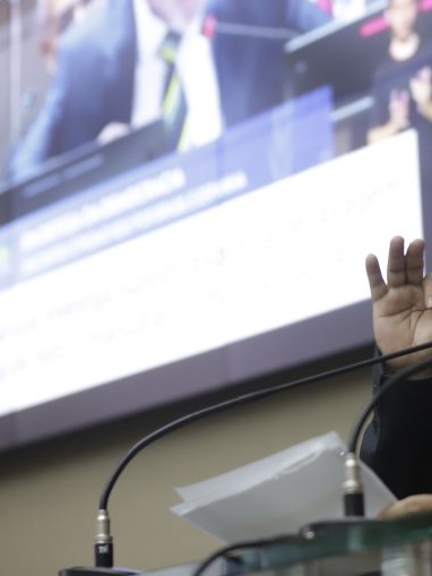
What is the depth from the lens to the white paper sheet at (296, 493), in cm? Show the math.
Opposite edges: (170, 510), (370, 470)
Actual span across the line of sight: about 18.3 cm
Span in the image = sqrt((370 - 170)^2 + (510 - 470)^2) = 204 px
Focal length: about 3480 px
Depth = focal length * actual span / span in the image = 3480 * 18.3 / 204 = 312.2 cm
